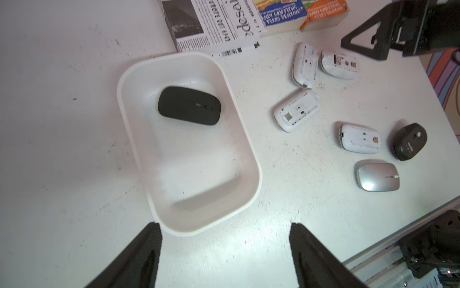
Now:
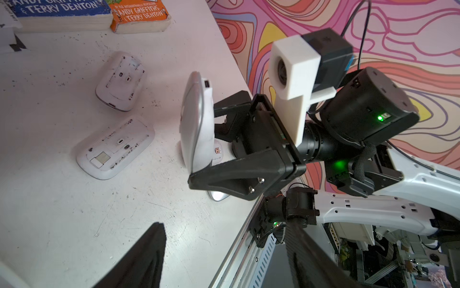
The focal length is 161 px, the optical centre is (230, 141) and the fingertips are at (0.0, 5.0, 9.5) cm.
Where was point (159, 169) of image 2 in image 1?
[316, 139]
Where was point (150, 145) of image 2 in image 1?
[314, 117]
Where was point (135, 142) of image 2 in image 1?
[308, 110]
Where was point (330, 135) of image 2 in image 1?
out of view
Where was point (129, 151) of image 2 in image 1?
[303, 116]
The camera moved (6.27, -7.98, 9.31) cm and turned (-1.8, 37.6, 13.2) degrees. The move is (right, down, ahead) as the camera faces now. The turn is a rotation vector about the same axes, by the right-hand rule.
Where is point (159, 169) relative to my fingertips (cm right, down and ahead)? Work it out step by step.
Same point in image 1: (316, 139)
Lens distortion: small
With the camera's turn undone = (316, 139) rotated by (1.8, -37.6, -13.2) degrees = (201, 128)
Disparity in x = 201 - 159 = 42 px
Pixels from centre = 201 - 230 = -29 px
Depth = (focal length * move right - pixels from centre * move ahead) / disparity = (161 * 6.27 - (-29) * 9.31) / 42 = (1009.47 - (-269.99)) / 42 = 1279.46 / 42 = 30.5 cm
Right of the camera ≈ -13.5 cm
Down from the camera ≈ 5.0 cm
Offset = (right, down, depth) - fingertips = (-13.5, 5.0, 30.5) - (0.0, 5.0, 9.5) = (-13.5, 0.0, 21.0) cm
If I closed now, would that point be between the fingertips? no
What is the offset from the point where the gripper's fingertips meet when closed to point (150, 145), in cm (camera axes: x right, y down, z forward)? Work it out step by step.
Same point in image 1: (314, 117)
Lens distortion: small
With the camera's turn undone = (314, 117) rotated by (1.8, -37.6, -13.2) degrees = (195, 109)
Disparity in x = 195 - 150 = 45 px
Pixels from centre = 195 - 230 = -35 px
Depth = (focal length * move right - pixels from centre * move ahead) / disparity = (161 * 6.27 - (-35) * 9.31) / 45 = (1009.47 - (-325.85)) / 45 = 1335.32 / 45 = 29.7 cm
Right of the camera = (x - centre x) * depth / focal length = (150 - 230) * 29.7 / 161 = -14.8 cm
Down from the camera = (y - centre y) * depth / focal length = (145 - 141) * 29.7 / 161 = 0.7 cm
Offset = (right, down, depth) - fingertips = (-14.8, 0.7, 29.7) - (0.0, 5.0, 9.5) = (-14.8, -4.3, 20.2) cm
If I closed now, would that point be between the fingertips? no
